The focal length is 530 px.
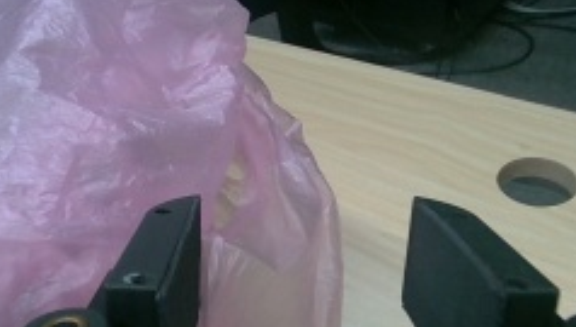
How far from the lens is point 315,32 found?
6.119ft

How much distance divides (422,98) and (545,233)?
0.565 ft

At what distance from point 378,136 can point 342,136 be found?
0.029 m

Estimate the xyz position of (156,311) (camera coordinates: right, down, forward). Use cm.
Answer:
(-1.8, 2.0, 6.8)

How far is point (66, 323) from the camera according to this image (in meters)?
0.065

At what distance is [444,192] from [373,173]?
2.10 inches

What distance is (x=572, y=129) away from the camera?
0.401 metres

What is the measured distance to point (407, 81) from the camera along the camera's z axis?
0.489m

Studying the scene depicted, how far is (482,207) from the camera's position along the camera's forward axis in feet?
1.172

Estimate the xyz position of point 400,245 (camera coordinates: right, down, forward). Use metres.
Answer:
(0.072, 0.054, 0.343)

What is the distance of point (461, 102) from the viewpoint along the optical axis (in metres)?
0.451

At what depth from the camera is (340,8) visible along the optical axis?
173.9 centimetres

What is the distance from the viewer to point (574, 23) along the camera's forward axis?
1825 mm

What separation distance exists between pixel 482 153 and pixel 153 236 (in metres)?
0.355

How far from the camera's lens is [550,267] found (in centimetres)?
31.2

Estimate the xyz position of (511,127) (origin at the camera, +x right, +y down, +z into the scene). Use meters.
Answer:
(0.170, -0.027, 0.414)
